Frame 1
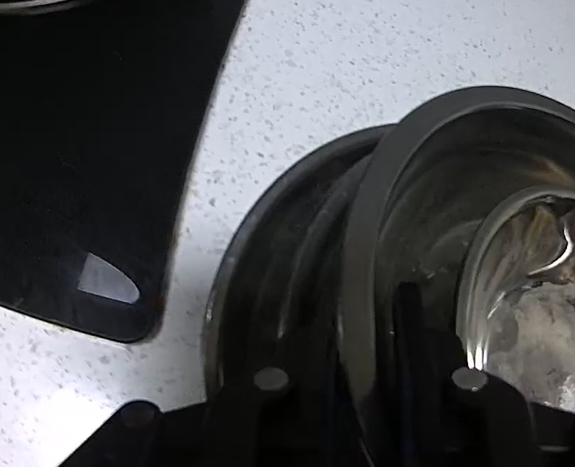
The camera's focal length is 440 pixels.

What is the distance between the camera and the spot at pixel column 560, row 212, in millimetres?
150 mm.

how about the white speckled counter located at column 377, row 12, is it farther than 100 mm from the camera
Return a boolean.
True

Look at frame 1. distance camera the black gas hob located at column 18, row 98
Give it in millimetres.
153 mm.

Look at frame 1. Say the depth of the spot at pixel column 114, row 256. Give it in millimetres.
143 mm.

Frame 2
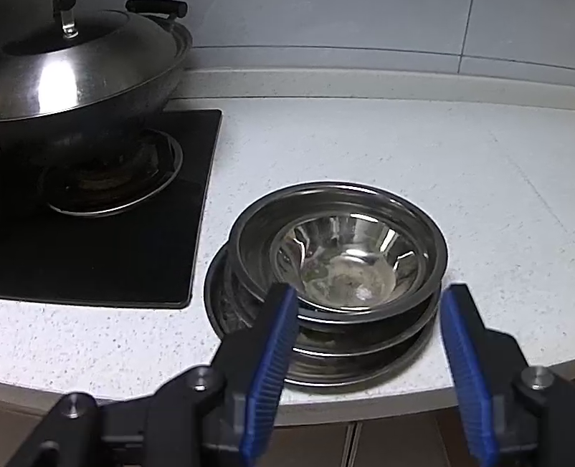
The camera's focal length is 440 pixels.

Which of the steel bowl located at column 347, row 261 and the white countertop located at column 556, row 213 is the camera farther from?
The white countertop.

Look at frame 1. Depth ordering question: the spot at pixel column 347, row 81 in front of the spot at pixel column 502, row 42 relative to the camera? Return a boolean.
True

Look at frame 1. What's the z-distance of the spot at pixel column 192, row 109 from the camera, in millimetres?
171 mm.

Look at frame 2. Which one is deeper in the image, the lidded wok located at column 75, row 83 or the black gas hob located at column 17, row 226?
The black gas hob.

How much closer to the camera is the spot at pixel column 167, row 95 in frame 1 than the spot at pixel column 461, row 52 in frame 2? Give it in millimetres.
531 mm.

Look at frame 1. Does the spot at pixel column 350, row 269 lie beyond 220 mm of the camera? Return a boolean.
False

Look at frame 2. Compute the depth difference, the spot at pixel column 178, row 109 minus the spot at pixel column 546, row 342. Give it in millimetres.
356 mm.

